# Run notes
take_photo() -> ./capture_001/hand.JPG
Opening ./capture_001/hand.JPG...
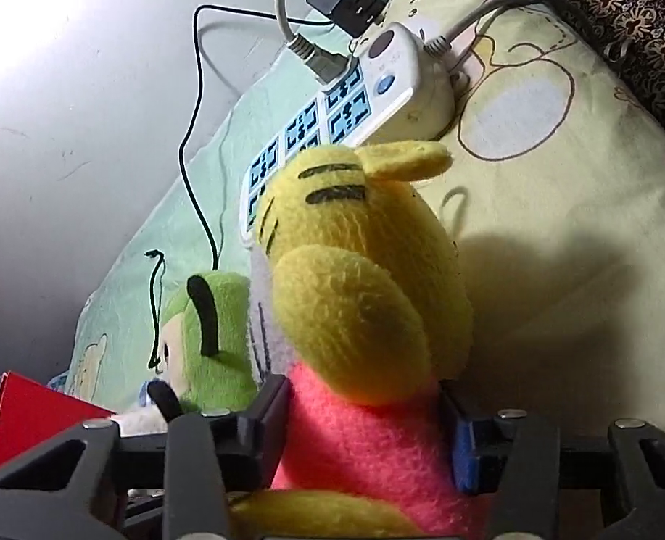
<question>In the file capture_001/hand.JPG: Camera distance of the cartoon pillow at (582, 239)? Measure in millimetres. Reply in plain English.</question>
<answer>I'd say 188 mm.</answer>
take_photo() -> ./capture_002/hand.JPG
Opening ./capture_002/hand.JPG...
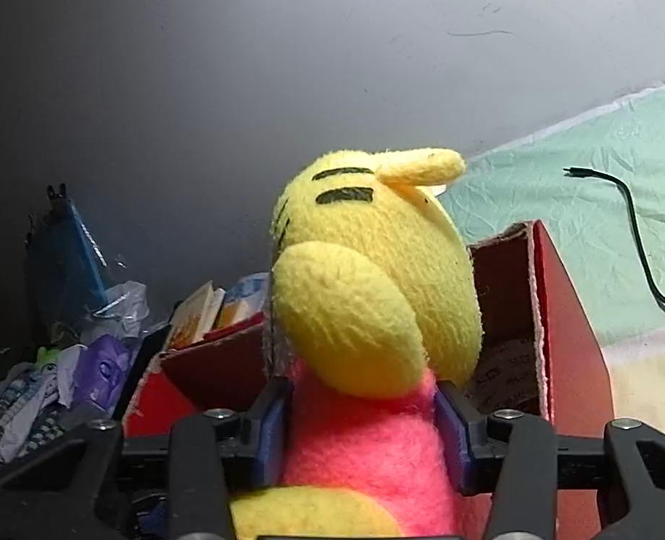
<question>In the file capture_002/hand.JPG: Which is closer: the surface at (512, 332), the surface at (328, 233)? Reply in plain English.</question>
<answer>The surface at (328, 233) is closer.</answer>
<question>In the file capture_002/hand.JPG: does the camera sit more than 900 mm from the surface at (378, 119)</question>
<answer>No</answer>
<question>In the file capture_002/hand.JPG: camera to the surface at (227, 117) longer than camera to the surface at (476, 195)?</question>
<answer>Yes</answer>
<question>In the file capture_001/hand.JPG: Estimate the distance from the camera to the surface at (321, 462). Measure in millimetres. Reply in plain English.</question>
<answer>The surface at (321, 462) sits about 104 mm away.</answer>
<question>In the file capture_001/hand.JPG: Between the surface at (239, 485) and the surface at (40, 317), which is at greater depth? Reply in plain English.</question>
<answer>The surface at (40, 317) is further away.</answer>
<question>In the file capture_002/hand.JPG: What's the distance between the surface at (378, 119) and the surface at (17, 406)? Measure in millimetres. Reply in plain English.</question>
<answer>Around 677 mm, point to point.</answer>
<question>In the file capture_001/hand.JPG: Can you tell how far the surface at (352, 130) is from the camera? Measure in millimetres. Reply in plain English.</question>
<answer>Looks like 292 mm.</answer>
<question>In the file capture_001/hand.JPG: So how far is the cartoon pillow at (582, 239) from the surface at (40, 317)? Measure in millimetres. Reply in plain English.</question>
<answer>Roughly 912 mm in a straight line.</answer>
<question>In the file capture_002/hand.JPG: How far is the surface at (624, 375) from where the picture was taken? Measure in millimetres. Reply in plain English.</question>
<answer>About 288 mm from the camera.</answer>
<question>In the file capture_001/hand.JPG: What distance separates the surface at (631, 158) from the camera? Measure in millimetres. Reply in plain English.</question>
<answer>Around 184 mm.</answer>
